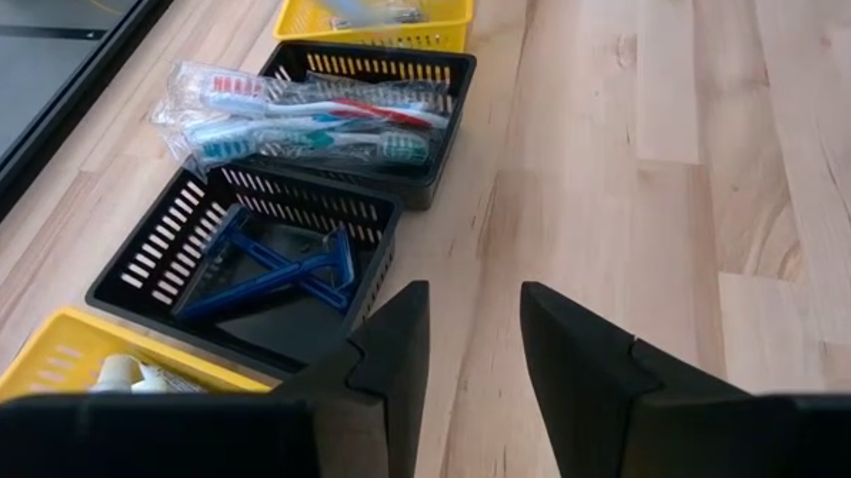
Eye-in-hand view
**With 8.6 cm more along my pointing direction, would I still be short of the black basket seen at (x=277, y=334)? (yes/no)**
Yes.

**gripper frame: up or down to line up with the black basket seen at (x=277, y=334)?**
Down.

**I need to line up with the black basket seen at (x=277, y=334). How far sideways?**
10.8 cm to the left.

